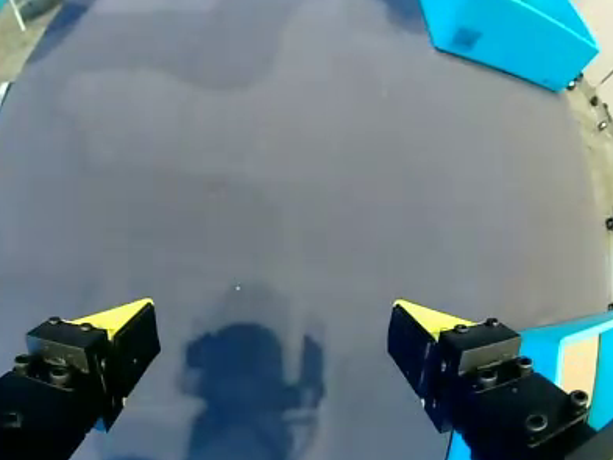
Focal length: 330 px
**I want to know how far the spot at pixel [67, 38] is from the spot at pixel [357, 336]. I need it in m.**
0.570 meters.

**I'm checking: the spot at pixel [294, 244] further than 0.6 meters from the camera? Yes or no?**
No.

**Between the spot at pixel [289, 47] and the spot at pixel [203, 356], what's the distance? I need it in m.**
0.378 meters.

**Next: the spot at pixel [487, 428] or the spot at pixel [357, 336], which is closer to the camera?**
The spot at pixel [487, 428].

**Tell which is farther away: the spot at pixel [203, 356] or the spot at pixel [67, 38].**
The spot at pixel [67, 38].

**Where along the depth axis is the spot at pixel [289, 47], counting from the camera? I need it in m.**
0.380 meters.

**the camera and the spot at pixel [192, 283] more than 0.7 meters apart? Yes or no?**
No.

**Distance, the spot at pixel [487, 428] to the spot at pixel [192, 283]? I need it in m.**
0.285 meters.

